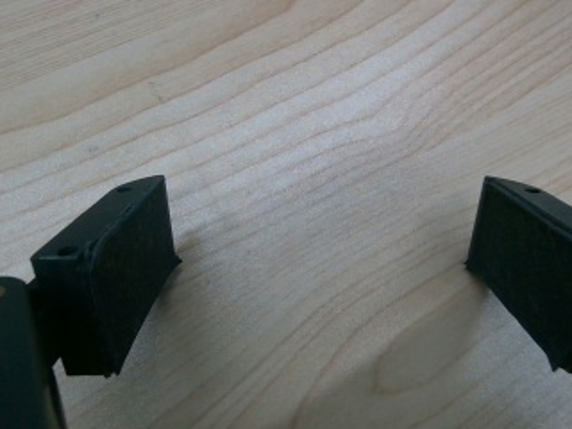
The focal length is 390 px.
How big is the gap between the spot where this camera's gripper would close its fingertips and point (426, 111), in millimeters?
48

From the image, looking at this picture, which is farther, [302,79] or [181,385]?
[302,79]

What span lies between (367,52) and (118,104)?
0.081m

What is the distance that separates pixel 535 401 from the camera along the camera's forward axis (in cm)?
8.4

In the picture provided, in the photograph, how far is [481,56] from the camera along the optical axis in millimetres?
127

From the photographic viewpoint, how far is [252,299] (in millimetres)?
95

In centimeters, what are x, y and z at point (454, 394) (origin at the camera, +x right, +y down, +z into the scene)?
(3.8, 4.0, 8.5)

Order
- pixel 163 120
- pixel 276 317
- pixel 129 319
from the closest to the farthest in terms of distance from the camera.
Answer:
1. pixel 129 319
2. pixel 276 317
3. pixel 163 120

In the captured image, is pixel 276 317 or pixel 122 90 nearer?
pixel 276 317

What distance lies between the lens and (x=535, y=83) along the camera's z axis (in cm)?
12.2

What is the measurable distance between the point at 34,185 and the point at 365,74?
0.104m

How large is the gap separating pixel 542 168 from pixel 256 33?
100mm

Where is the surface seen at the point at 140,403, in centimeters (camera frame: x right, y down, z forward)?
(-3.2, 4.2, 8.7)

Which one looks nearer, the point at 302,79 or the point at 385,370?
the point at 385,370

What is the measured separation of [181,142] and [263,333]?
0.060m

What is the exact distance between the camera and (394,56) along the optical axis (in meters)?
0.127

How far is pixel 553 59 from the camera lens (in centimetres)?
12.6

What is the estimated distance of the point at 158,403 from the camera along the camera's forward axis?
8.7 centimetres

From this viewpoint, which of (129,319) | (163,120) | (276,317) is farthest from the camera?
(163,120)

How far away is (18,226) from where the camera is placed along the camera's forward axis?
0.104 metres

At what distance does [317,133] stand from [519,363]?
0.258 feet

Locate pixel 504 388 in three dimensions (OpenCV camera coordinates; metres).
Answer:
(0.050, 0.039, 0.085)

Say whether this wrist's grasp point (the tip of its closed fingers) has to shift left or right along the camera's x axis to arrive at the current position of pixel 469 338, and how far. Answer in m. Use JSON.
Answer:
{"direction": "right", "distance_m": 0.030}

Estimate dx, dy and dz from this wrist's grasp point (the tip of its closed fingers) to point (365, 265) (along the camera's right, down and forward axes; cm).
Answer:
(0.6, 0.6, -1.4)

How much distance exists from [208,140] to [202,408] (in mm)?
71

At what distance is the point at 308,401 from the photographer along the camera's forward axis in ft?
0.282

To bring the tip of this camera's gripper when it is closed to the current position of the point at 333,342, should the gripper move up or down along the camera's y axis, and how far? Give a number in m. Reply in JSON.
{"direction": "down", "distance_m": 0.024}
